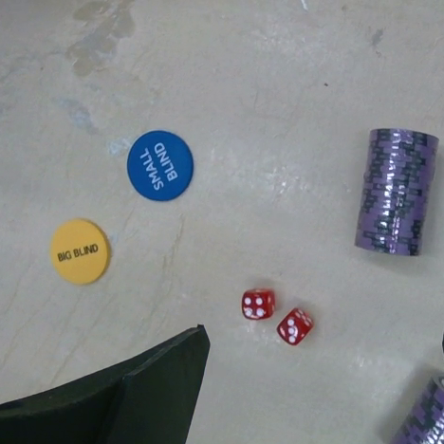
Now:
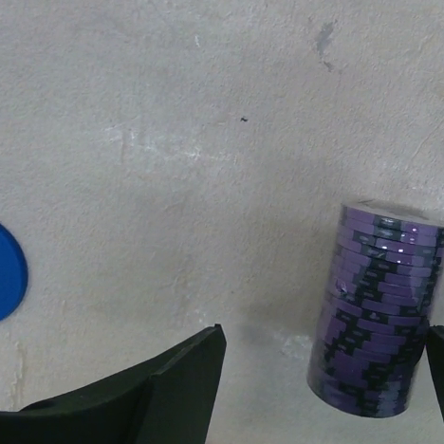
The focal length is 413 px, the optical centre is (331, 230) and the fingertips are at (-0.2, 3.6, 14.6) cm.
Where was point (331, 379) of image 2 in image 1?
[360, 231]
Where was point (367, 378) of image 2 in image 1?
[376, 225]
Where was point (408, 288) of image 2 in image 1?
[397, 168]
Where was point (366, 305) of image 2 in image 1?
[374, 181]
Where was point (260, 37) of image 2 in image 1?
[340, 37]
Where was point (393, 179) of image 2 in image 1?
[414, 124]
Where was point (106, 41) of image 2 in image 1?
[255, 40]
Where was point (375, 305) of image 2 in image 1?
[379, 180]
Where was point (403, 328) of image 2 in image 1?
[397, 194]
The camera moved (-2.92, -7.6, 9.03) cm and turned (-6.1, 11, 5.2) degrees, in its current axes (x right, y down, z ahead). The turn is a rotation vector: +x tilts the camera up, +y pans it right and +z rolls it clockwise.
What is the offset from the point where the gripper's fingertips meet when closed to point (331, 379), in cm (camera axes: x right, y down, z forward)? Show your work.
Match in image 1: (360, 231)
Lens distortion: small
Without the rotation = (360, 231) rotated by (6.1, -11, -5.2) degrees = (278, 188)
Parallax in y = 188 - 379 = -191 px
Pixels from centre = 188 - 230 = -42 px
Depth = (focal length × move down - pixels from centre × move ahead) / parallax = (413 × (-7.6) - (-42) × 9.03) / (-191) = (-3138.8 - (-379.26)) / (-191) = -2759.54 / (-191) = 14.4 cm
Right of the camera = (x - centre x) × depth / focal length = (331 - 331) × 14.4 / 413 = 0.0 cm
Down from the camera = (y - centre y) × depth / focal length = (379 - 230) × 14.4 / 413 = 5.2 cm
Offset = (right, down, depth) - fingertips = (0.0, 5.2, 14.4) - (-0.2, 3.6, 14.6) = (0.2, 1.6, -0.2) cm
Would the fingertips close on that exact spot? maybe
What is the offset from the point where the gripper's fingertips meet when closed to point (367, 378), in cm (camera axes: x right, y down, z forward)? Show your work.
Match in image 1: (376, 225)
Lens distortion: small
Without the rotation = (376, 225) rotated by (6.1, -11, -5.2) degrees = (294, 180)
Parallax in y = 180 - 378 = -198 px
Pixels from centre = 180 - 230 = -50 px
Depth = (focal length × move down - pixels from centre × move ahead) / parallax = (413 × (-7.6) - (-50) × 9.03) / (-198) = (-3138.8 - (-451.5)) / (-198) = -2687.3 / (-198) = 13.6 cm
Right of the camera = (x - centre x) × depth / focal length = (367 - 331) × 13.6 / 413 = 1.2 cm
Down from the camera = (y - centre y) × depth / focal length = (378 - 230) × 13.6 / 413 = 4.9 cm
Offset = (right, down, depth) - fingertips = (1.2, 4.9, 13.6) - (-0.2, 3.6, 14.6) = (1.4, 1.3, -1.0) cm
Would the fingertips close on that exact spot? yes
